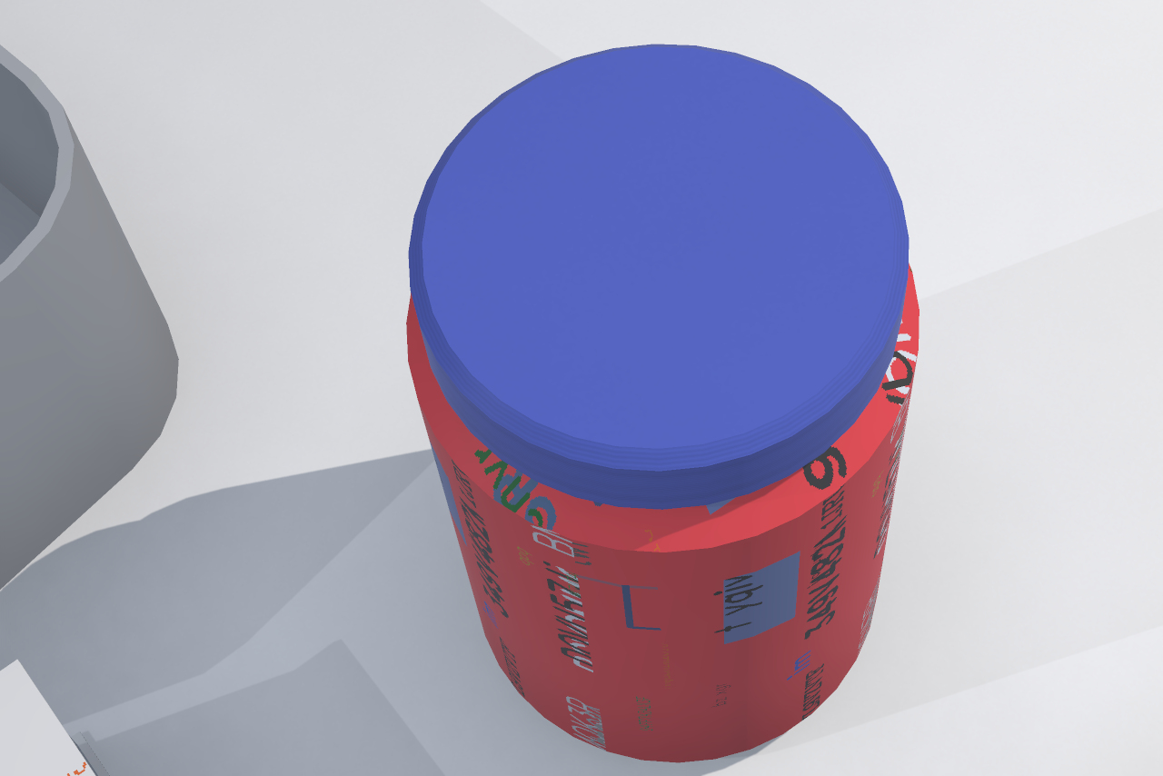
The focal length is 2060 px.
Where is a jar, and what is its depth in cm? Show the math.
Location: (666, 390)
Opposite edges: (417, 396), (907, 409)
Apparent span = √((907 - 417)² + (409 - 396)²) = 490 px
Actual span ≈ 6.4 cm
Depth = focal length · actual span / apparent span = 2060 · 6.4 / 490 = 26.9 cm
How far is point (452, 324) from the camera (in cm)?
25.5
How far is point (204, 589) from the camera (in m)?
0.36
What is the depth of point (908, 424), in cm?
36.9
